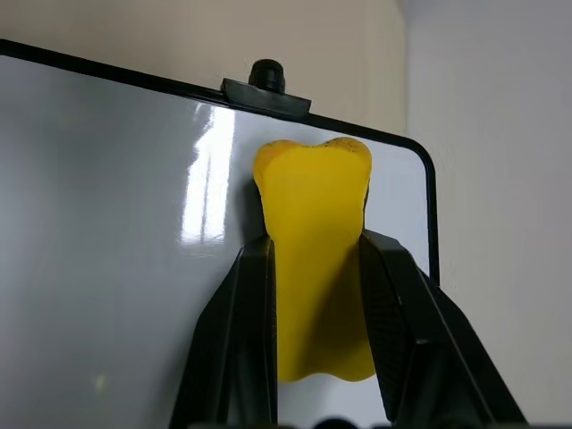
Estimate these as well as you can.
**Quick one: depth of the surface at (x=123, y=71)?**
~0.101 metres

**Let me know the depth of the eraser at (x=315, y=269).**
~0.096 metres

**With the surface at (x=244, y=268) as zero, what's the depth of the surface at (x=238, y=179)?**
~0.032 metres

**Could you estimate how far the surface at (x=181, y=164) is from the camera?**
~0.105 metres

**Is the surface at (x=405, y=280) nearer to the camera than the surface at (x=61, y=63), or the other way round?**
the surface at (x=405, y=280)

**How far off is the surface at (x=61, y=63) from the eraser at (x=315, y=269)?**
~0.089 metres

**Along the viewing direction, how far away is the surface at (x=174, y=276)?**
~0.099 metres

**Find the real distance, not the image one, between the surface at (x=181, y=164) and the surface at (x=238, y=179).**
~0.018 metres

